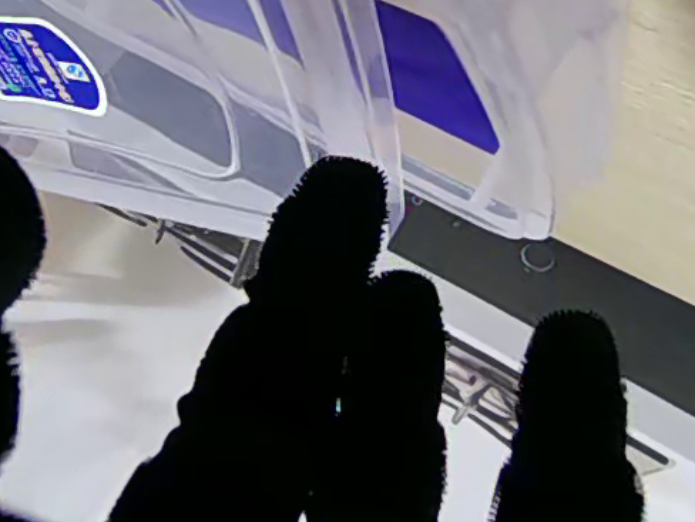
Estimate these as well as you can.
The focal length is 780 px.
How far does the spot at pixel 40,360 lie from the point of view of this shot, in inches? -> roughly 23.7 inches
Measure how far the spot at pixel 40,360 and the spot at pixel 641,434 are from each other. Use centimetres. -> roughly 42.9 centimetres
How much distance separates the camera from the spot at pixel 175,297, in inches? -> roughly 23.4 inches
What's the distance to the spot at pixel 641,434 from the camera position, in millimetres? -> roughly 488 millimetres
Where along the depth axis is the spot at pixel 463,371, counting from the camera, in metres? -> roughly 0.533 metres
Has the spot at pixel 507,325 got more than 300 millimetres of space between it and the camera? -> yes
